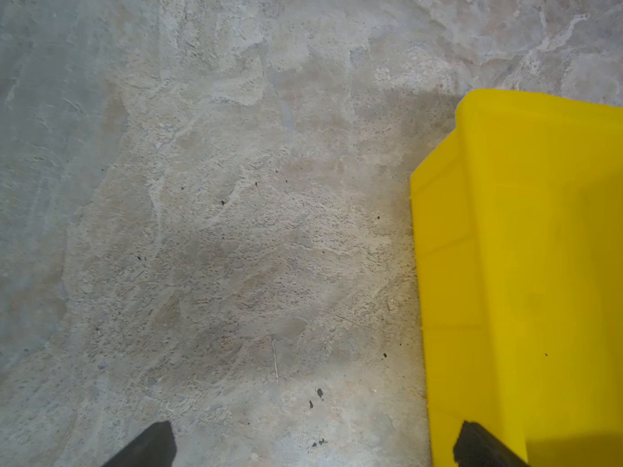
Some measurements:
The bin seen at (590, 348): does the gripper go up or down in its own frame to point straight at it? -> You'd move down.
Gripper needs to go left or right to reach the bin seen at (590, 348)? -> Right for the bin seen at (590, 348).
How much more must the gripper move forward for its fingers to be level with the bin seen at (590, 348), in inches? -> Around 4.4 inches to go.
